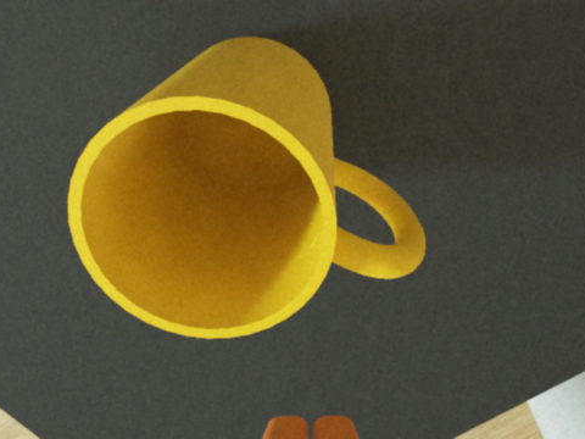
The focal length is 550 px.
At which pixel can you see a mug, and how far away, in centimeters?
(227,196), 23.0 centimeters

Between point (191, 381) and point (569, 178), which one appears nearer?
point (569, 178)

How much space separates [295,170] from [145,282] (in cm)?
10.0

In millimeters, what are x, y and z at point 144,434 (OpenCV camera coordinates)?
(-84, 122, 316)

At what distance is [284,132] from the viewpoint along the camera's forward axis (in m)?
0.13

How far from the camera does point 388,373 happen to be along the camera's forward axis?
0.29 meters

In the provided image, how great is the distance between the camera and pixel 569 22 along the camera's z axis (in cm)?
21.1

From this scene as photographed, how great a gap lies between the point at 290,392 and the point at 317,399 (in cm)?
1.5

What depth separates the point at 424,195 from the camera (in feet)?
0.81

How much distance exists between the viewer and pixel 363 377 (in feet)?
0.95

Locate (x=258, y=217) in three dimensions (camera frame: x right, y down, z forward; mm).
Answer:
(-13, -1, 214)

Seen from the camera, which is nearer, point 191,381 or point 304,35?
point 304,35

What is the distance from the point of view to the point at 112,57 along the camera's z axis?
0.745 feet

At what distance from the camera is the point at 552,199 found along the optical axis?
24.3 cm

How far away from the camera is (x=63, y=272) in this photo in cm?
27.2

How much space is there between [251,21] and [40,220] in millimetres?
134

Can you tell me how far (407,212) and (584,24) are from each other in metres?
0.11

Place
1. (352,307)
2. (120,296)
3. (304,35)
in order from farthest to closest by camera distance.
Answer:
(352,307), (304,35), (120,296)
